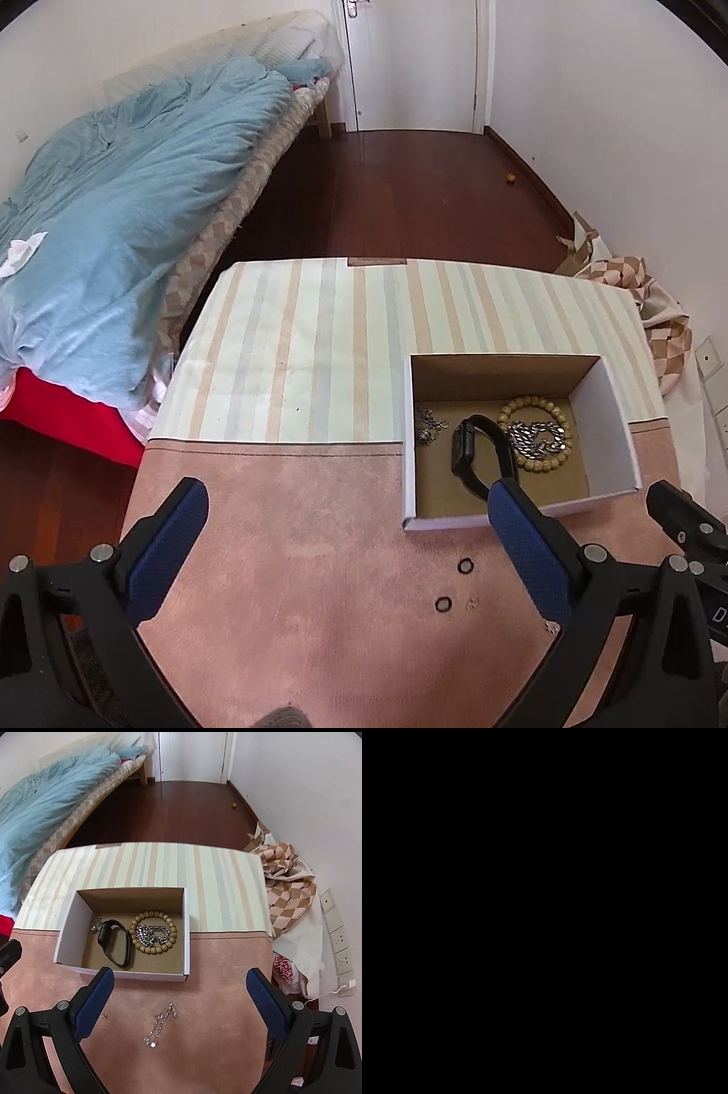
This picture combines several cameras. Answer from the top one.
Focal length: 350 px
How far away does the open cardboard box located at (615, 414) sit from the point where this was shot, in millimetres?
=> 220 millimetres.
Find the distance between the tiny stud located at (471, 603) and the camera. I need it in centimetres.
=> 20.7 centimetres.
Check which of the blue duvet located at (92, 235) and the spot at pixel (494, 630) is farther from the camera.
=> The blue duvet located at (92, 235).
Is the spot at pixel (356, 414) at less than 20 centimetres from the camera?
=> No.
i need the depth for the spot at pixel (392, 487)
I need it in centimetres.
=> 26.7 centimetres.
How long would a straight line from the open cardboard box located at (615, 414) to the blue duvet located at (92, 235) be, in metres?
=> 0.563 metres.
